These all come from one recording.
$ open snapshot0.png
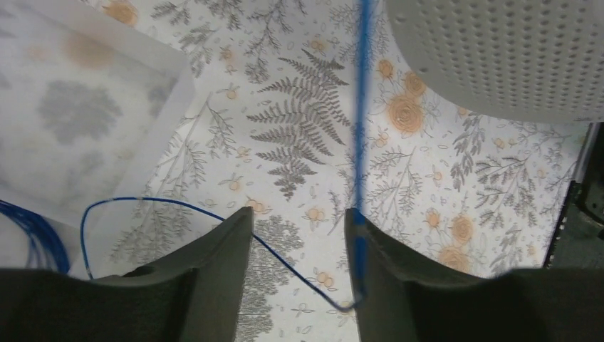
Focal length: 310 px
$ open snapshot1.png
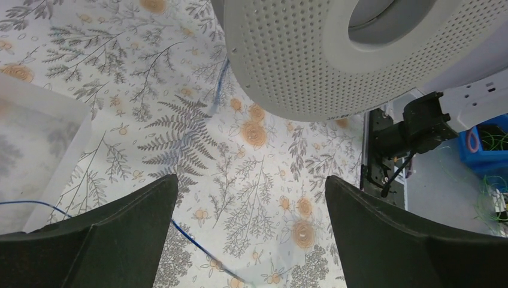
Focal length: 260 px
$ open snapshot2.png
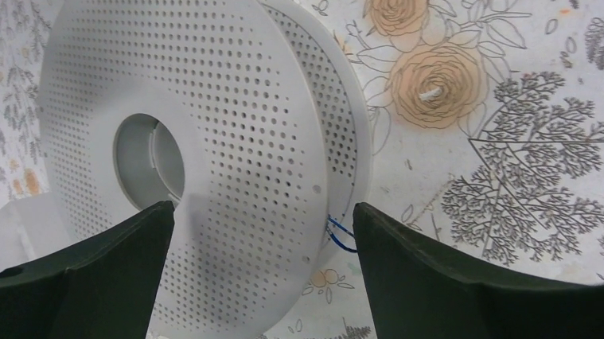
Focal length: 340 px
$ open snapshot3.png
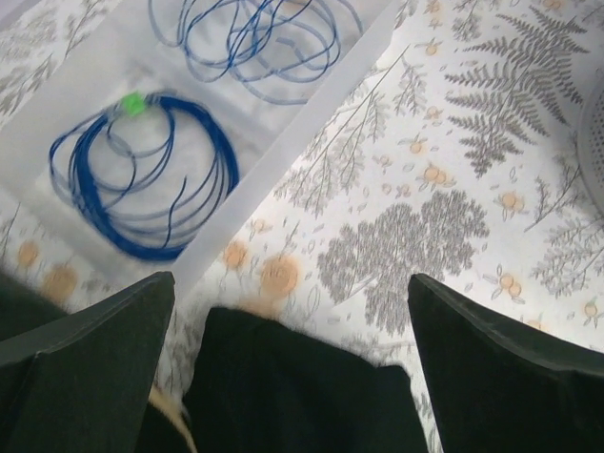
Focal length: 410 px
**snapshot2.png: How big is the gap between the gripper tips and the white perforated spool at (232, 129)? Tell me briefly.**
1.4 inches.

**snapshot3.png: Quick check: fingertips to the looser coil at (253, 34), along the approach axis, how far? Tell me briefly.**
Roughly 11.0 inches ahead of the tips.

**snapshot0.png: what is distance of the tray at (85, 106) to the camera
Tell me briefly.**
10.4 inches from the camera.

